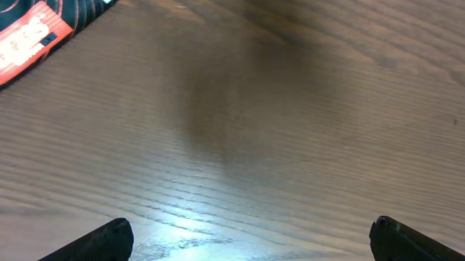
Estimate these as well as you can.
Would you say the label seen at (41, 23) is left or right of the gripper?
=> Left.
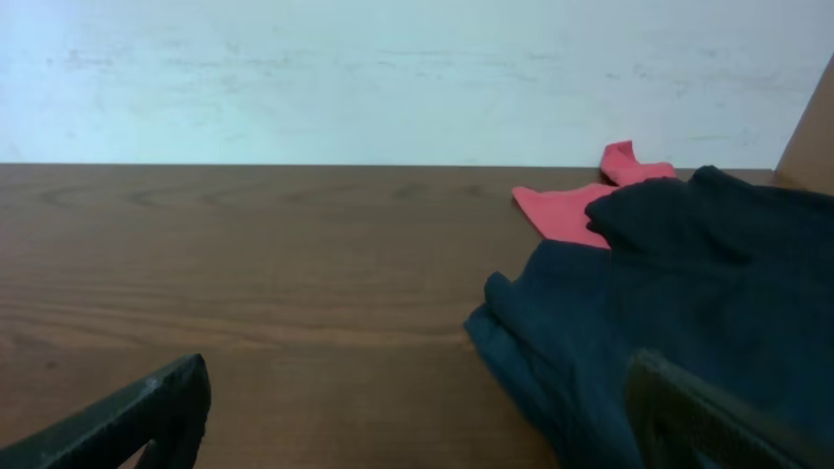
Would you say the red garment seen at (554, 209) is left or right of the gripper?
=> Right.
